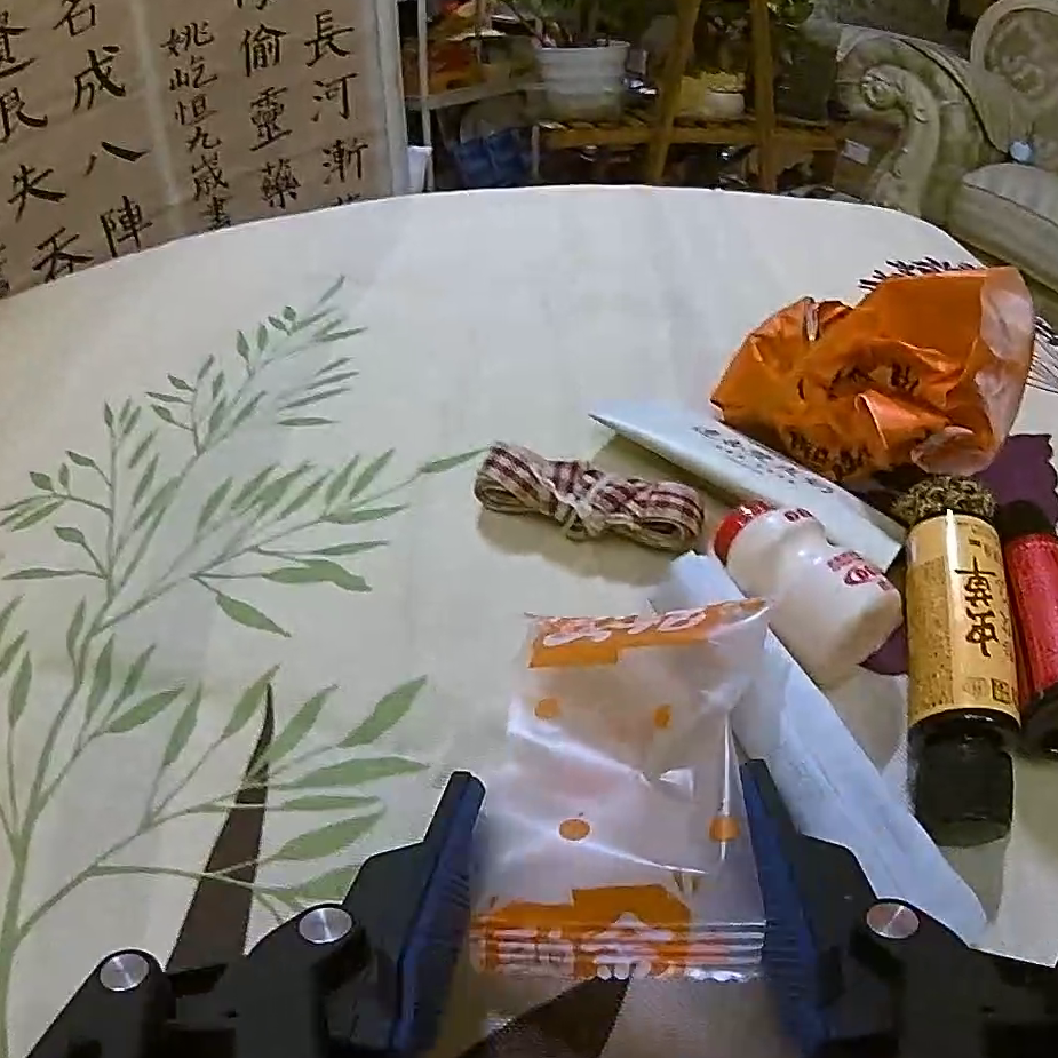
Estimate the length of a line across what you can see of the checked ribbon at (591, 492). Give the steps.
Physical span: about 1.8 cm
Edges: (581, 539), (598, 467)
Apparent span = sqrt((598 - 581)^2 + (539 - 467)^2) = 74 px
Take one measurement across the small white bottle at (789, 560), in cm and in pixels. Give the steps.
Physical span: about 4.1 cm
Edges: (742, 507), (871, 653)
Apparent span = sqrt((871 - 742)^2 + (653 - 507)^2) = 195 px
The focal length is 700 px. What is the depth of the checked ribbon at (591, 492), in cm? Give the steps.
Distance from the camera = focal length * physical span / apparent span = 700 * 1.8 / 74 = 17.0 cm
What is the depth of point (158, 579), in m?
0.157
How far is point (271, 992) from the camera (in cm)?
6.2
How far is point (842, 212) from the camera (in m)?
0.334
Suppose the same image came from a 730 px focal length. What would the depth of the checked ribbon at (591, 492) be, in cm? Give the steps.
Distance from the camera = focal length * physical span / apparent span = 730 * 1.8 / 74 = 17.8 cm
